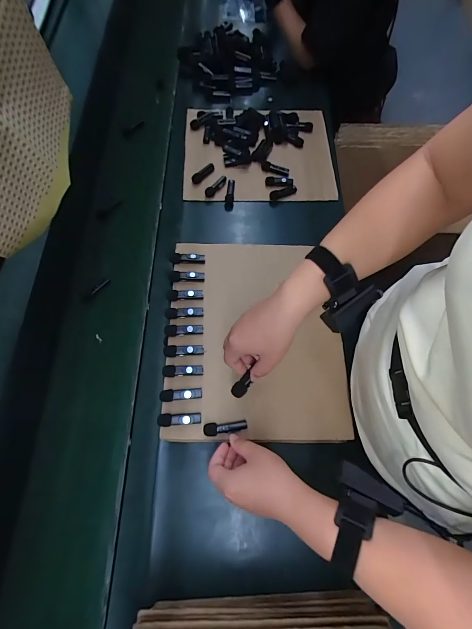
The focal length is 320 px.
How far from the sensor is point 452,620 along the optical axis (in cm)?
24.5

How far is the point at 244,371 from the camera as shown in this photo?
44.4cm

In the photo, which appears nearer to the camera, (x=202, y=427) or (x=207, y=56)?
(x=202, y=427)

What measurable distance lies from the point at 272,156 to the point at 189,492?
0.731 meters

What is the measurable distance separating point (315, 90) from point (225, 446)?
1036 millimetres

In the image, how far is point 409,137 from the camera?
0.853 meters

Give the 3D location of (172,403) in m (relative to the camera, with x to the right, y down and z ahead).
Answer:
(-0.097, 0.137, 0.484)

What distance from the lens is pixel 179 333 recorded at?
53.1cm

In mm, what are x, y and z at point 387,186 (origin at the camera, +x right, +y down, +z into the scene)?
(163, -138, 340)

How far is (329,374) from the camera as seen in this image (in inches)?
19.67

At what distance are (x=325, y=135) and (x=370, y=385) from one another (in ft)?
2.140

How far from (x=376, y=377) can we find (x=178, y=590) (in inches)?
16.22

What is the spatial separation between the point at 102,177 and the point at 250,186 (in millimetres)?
349

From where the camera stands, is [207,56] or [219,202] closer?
[219,202]

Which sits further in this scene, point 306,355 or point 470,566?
point 306,355

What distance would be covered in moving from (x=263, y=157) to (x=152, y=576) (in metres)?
0.826

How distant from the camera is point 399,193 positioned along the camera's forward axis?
33.3 centimetres

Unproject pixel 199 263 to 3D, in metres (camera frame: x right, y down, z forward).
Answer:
(-0.068, -0.095, 0.581)

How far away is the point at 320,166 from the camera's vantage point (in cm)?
80.7

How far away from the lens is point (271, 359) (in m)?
0.387

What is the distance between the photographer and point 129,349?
60.1cm

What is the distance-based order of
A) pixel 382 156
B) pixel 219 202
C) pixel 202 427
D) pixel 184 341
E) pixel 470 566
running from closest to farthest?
pixel 470 566, pixel 202 427, pixel 184 341, pixel 219 202, pixel 382 156

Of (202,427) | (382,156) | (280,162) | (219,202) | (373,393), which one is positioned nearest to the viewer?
(373,393)
